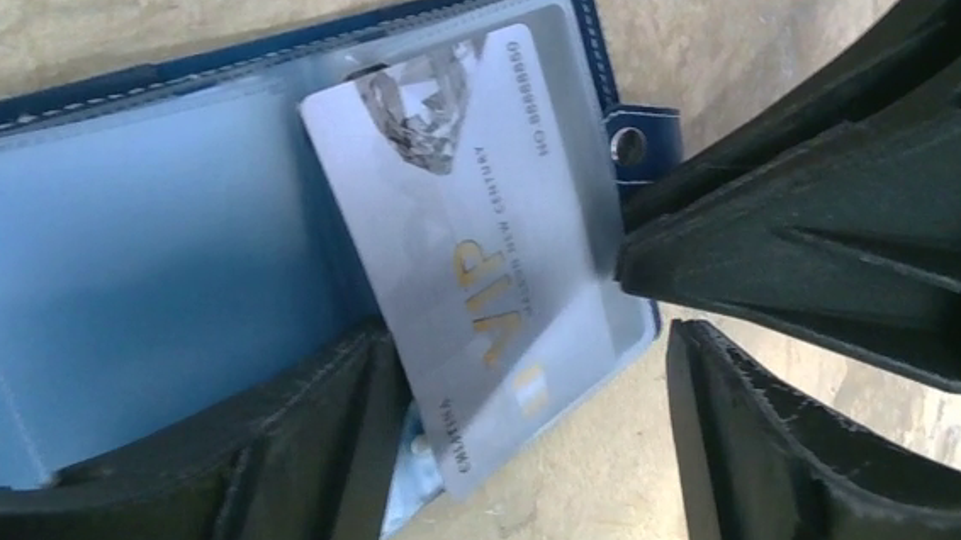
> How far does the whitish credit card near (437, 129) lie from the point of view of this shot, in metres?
0.149
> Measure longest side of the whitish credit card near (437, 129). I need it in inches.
3.5
